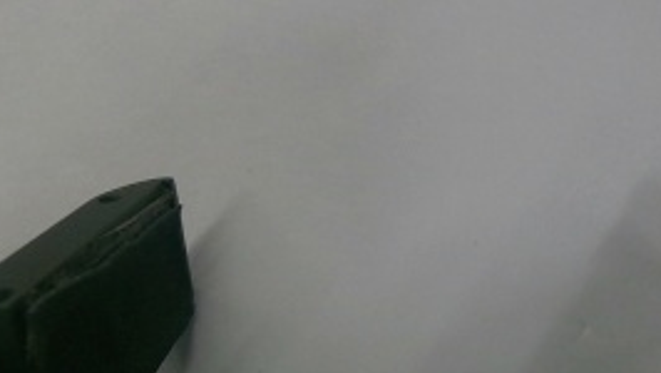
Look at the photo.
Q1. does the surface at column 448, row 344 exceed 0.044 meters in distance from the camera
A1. yes

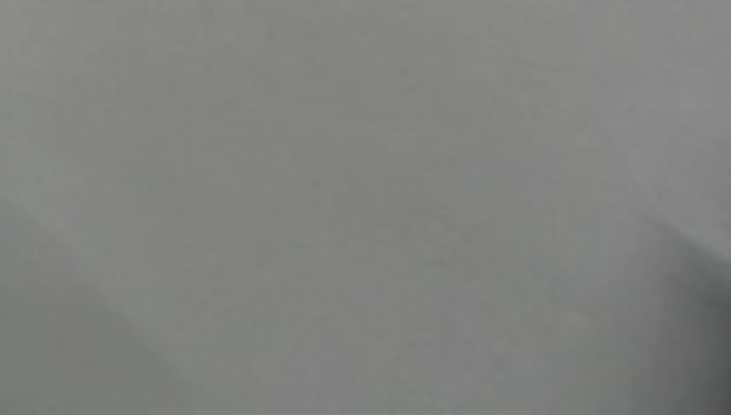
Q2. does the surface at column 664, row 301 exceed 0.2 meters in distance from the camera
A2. no

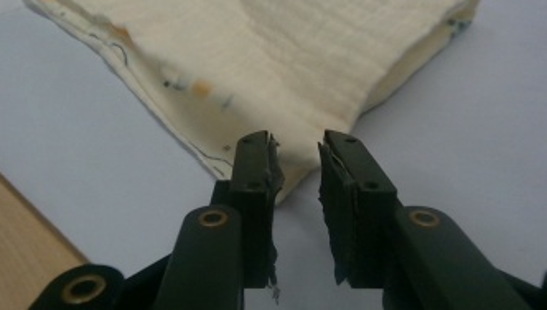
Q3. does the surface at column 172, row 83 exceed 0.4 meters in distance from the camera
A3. no

